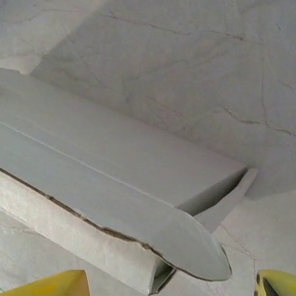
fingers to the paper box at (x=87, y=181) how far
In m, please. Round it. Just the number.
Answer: 0.05
